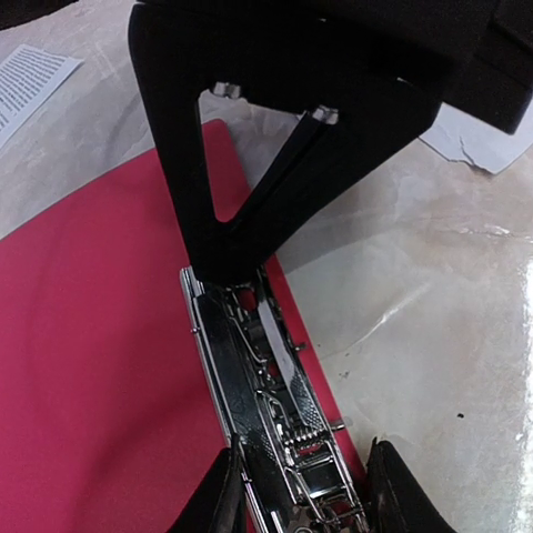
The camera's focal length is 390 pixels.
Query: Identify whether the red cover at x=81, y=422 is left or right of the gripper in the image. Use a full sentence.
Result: For alignment with the red cover at x=81, y=422, the direction of travel is left.
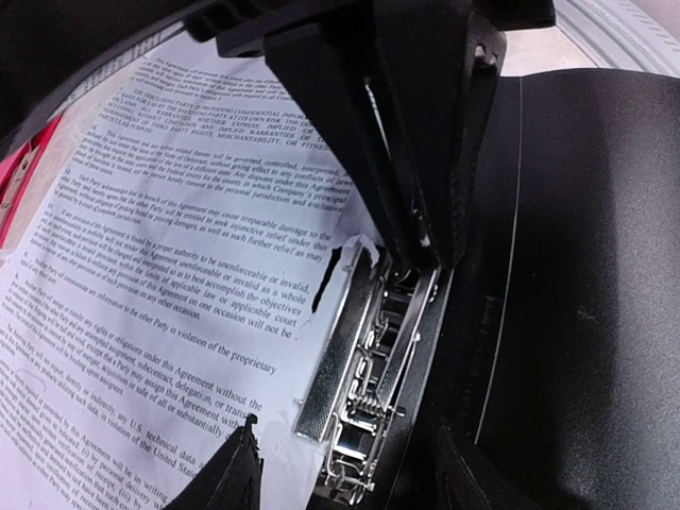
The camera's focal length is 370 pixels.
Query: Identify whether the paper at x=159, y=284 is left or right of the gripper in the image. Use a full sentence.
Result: For alignment with the paper at x=159, y=284, the direction of travel is left.
